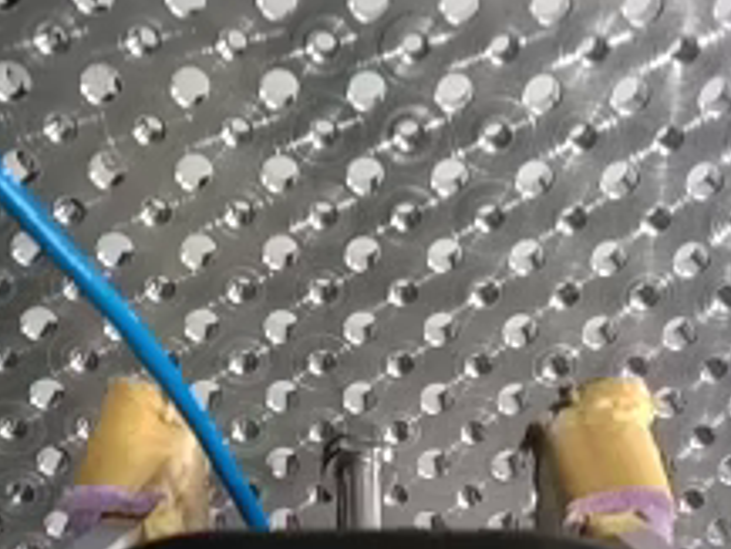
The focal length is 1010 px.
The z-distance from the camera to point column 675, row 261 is 24.8 centimetres.
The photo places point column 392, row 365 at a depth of 25.9 centimetres.
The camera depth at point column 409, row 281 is 24.9 centimetres.
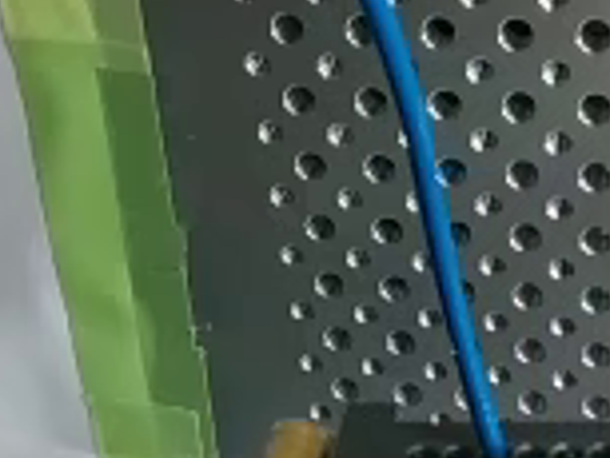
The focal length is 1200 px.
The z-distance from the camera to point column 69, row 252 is 38.2 centimetres.
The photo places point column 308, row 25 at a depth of 31.7 centimetres.
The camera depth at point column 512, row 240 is 33.2 centimetres.
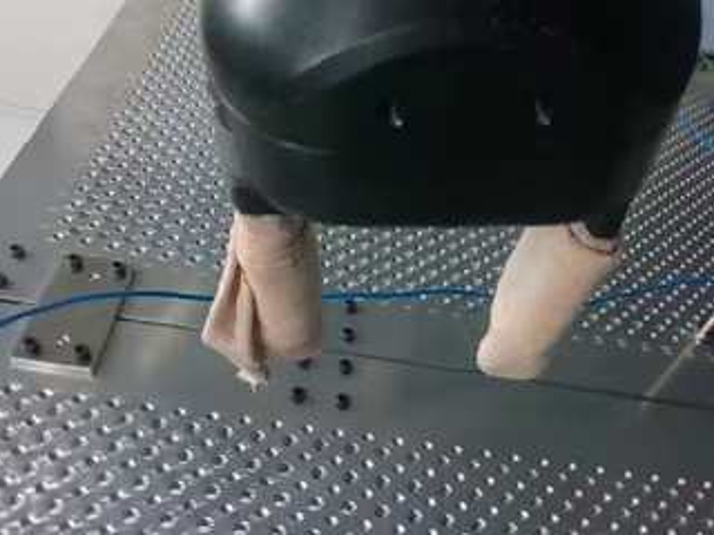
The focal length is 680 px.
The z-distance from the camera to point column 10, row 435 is 39.5 centimetres.
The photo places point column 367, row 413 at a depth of 44.9 centimetres.
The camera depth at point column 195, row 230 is 54.8 centimetres.
